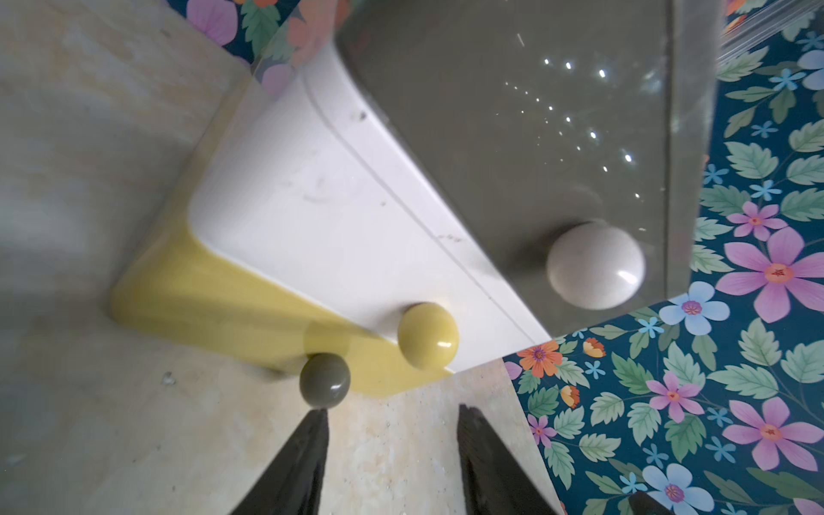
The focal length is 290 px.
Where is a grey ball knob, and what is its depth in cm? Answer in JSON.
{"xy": [324, 374], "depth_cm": 15.6}
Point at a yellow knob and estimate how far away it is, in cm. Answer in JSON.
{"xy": [427, 329], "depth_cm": 12.0}
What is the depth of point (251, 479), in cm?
14.7
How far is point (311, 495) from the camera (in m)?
0.08
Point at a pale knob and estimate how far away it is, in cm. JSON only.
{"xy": [596, 267], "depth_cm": 9.4}
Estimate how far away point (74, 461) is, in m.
0.10
